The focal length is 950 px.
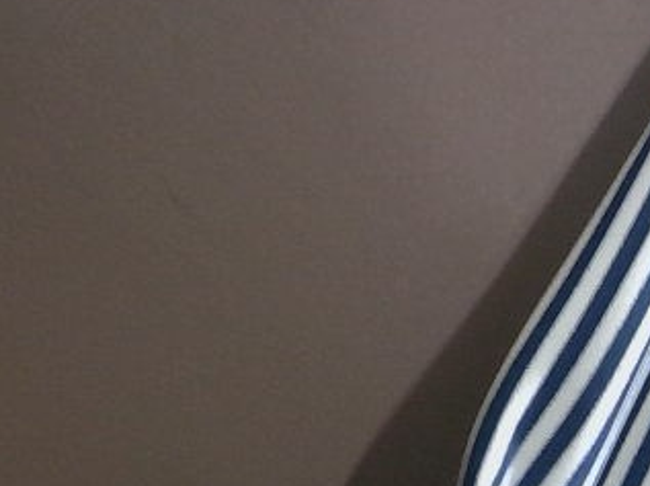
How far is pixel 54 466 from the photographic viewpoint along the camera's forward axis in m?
0.181

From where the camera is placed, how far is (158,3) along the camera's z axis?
18.1 cm

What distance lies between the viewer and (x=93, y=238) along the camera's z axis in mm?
181

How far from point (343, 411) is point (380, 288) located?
23 mm

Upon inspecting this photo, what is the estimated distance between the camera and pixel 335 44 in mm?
180

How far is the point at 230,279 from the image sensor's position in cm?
18.0

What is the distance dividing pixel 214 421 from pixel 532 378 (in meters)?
0.058

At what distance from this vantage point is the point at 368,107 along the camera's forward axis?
17.9 centimetres

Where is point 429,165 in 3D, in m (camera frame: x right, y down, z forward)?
(0.020, -0.015, 0.178)

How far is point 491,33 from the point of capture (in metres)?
0.178

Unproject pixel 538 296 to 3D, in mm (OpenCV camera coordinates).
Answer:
(40, 10, 177)

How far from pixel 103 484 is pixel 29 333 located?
0.100 ft

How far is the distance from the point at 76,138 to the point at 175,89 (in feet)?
0.066

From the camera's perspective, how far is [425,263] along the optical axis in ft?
0.584

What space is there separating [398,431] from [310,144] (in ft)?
0.182

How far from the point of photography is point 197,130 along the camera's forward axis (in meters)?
0.180

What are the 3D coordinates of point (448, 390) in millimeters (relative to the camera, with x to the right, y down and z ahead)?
(23, 27, 177)

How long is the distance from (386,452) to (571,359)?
3.8 cm
